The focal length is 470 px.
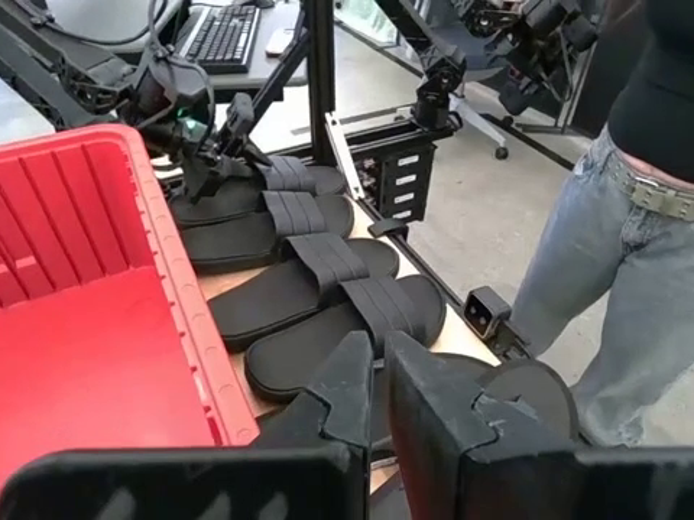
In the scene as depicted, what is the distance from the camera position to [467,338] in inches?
22.37

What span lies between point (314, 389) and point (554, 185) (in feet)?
8.812

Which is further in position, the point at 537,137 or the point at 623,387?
the point at 537,137

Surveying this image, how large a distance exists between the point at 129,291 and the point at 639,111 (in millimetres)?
778

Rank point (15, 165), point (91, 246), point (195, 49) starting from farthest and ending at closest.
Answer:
point (195, 49), point (91, 246), point (15, 165)

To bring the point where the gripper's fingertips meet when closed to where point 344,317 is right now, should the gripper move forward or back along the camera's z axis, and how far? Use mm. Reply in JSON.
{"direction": "forward", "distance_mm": 446}

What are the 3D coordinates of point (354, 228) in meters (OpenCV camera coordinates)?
(0.011, -0.048, 0.735)

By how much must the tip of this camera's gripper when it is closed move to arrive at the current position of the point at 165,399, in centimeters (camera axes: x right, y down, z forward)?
(-20.2, 13.0, 38.4)

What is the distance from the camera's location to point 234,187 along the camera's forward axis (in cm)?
77.4

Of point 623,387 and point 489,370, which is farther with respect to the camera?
point 623,387

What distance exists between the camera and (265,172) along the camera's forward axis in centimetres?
72.7

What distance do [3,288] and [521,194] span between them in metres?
2.313

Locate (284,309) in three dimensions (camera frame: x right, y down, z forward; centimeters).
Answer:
(-7.7, 6.1, 56.8)

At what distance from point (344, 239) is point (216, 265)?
18.5cm

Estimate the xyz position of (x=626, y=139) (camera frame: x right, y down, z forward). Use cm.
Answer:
(43.3, -18.7, 73.4)

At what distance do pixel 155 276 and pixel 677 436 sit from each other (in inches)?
61.42

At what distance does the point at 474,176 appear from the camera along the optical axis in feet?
8.353

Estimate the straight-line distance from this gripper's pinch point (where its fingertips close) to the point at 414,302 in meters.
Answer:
0.469

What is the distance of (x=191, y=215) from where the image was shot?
0.711 meters

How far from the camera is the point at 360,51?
4.318m

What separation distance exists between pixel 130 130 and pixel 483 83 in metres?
3.428

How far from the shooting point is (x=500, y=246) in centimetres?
210.1

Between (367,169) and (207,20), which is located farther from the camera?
(207,20)

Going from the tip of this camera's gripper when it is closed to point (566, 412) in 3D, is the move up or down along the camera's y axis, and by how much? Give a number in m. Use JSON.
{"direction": "down", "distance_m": 0.126}

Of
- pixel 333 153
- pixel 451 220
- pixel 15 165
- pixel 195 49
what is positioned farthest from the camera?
pixel 451 220

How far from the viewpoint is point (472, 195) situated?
7.901ft

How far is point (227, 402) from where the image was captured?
0.896 feet
